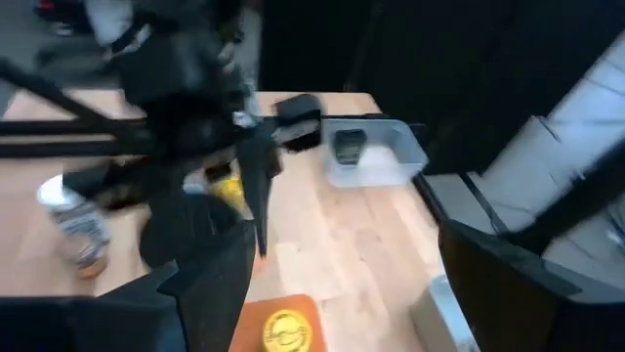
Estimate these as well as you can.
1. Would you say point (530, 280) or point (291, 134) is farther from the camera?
point (291, 134)
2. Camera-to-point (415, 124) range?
27.5 in
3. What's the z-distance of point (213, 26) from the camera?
9.2 in
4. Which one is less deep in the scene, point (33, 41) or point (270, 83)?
point (270, 83)
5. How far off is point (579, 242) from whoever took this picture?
72.8 in
